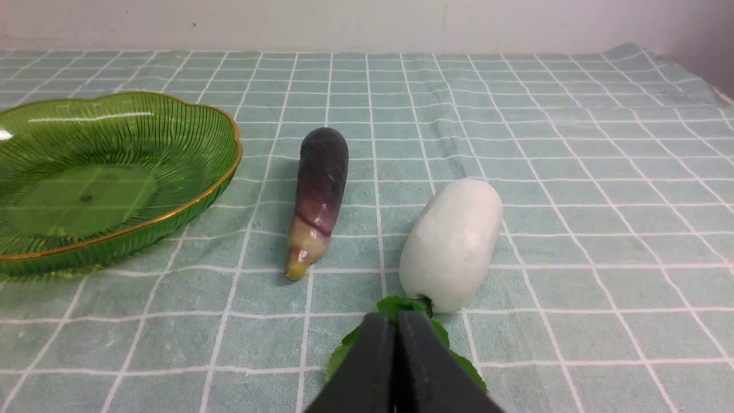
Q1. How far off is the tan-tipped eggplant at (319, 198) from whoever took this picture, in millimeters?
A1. about 370mm

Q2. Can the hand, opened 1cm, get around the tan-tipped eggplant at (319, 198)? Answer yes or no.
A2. no

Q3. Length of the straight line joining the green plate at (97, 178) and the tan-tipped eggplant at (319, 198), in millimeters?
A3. about 209mm

